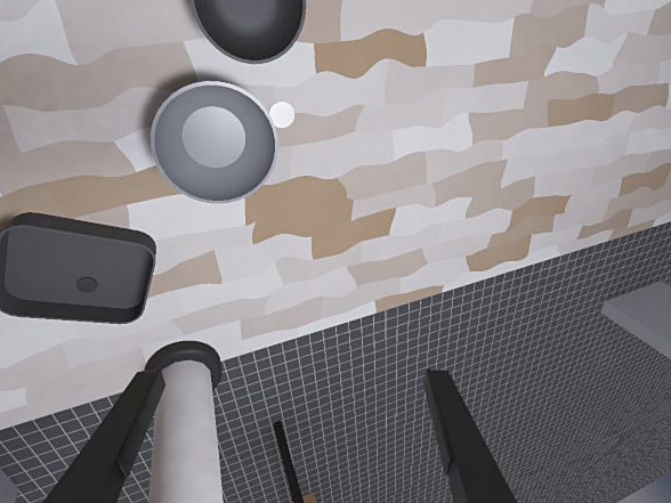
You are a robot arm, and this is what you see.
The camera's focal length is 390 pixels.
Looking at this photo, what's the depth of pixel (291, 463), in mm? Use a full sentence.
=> The distance between the lens and pixel (291, 463) is 1460 millimetres.
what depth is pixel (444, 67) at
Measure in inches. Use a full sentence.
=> Measured from the camera, pixel (444, 67) is 16.9 inches away.
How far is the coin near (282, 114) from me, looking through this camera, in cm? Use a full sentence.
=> The coin near (282, 114) is at a depth of 39.1 centimetres.
